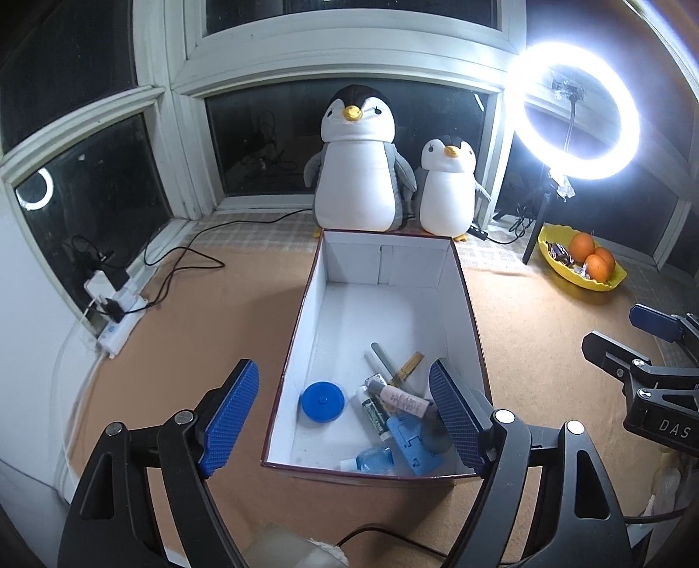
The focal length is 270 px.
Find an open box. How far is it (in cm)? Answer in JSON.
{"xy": [453, 306], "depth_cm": 33.5}
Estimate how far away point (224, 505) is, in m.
0.202
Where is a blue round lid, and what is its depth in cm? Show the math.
Position in the image: (323, 401)
Edge pixels: (304, 389), (341, 414)
Apparent size = √((341 - 304)² + (414 - 389)²) = 45 px
Real size ≈ 5.1 cm
Depth = focal length × real size / apparent size = 270 × 5.1 / 45 = 30.6 cm
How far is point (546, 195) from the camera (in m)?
0.413
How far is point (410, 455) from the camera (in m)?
0.237
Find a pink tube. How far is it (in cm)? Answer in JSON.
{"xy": [404, 401], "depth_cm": 26.8}
